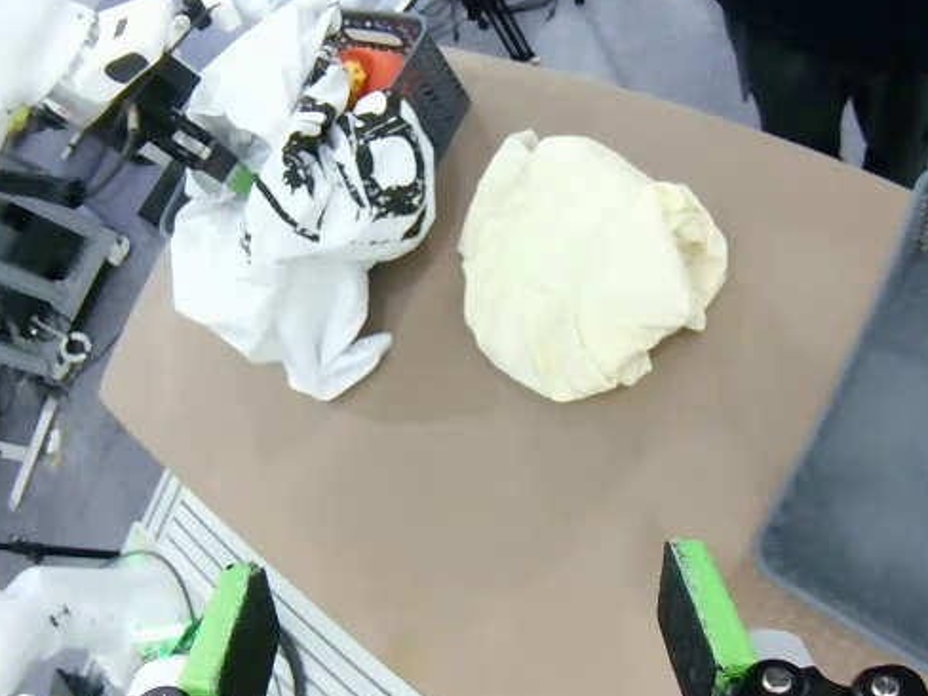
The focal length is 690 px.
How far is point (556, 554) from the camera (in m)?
0.568
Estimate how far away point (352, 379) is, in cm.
66.0
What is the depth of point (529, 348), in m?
0.580
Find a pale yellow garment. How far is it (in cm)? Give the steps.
Pixel: (594, 259)
Endpoints: (527, 384), (635, 168)
Size in pixels = √((635 − 527)² + (384 − 168)²) = 241 px
Actual size ≈ 20.5 cm
Depth = focal length × actual size ÷ size in pixels = 690 × 20.5 ÷ 241 = 58.7 cm
